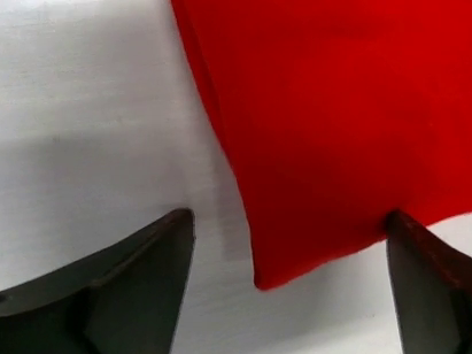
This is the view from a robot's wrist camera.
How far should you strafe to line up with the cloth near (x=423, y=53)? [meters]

The left/right displacement of the cloth near (x=423, y=53) relative to the tool tip is 0.043 m to the right.

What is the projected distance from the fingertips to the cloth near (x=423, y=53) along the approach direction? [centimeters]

To be level with the cloth near (x=423, y=53), the gripper must still advance 3.9 cm.

